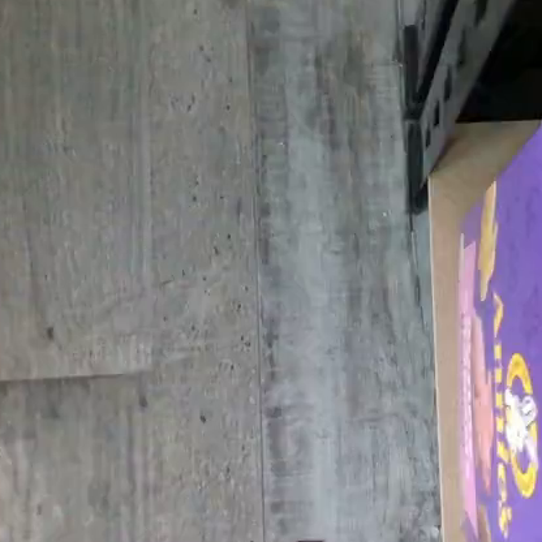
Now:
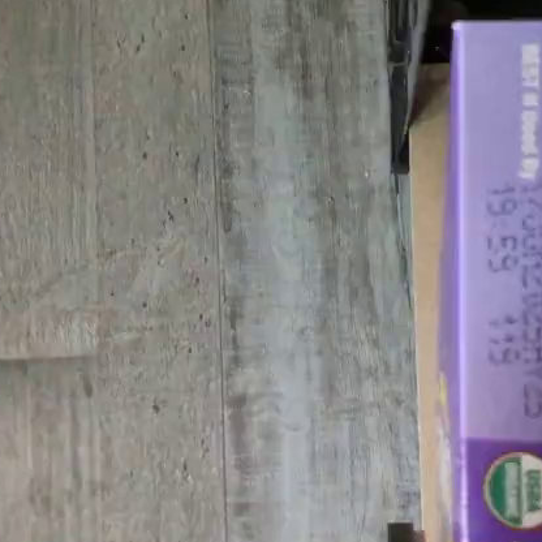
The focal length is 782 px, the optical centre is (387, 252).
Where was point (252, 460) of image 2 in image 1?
[286, 464]
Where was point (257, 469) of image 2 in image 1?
[291, 472]
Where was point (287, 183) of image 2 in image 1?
[316, 222]
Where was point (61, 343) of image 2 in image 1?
[120, 361]
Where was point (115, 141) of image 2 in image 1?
[168, 186]
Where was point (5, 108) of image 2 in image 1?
[73, 158]
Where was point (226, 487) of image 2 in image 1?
[263, 488]
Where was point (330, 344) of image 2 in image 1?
[354, 362]
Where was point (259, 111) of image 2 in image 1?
[293, 160]
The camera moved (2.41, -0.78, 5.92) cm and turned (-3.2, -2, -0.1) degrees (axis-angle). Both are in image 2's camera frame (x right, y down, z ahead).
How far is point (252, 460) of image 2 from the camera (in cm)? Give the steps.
In image 1: (286, 464)
Lens distortion: small
Without the rotation = (286, 464) rotated by (3.2, 2, 0.1) degrees = (314, 417)
Parallax in x = 314 - 252 = 62 px
Pixels from centre = 314 - 387 = -73 px
Depth = (focal length × move right - pixels from centre × move ahead) / parallax = (782 × 2.41 - (-73) × 5.92) / 62 = (1884.62 - (-432.16)) / 62 = 2316.78 / 62 = 37.4 cm
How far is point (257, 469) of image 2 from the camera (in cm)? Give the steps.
In image 1: (291, 472)
Lens distortion: small
Without the rotation = (291, 472) rotated by (3.2, 2, 0.1) degrees = (319, 425)
Parallax in x = 319 - 257 = 62 px
Pixels from centre = 319 - 387 = -68 px
Depth = (focal length × move right - pixels from centre × move ahead) / parallax = (782 × 2.41 - (-68) × 5.92) / 62 = (1884.62 - (-402.56)) / 62 = 2287.18 / 62 = 36.9 cm
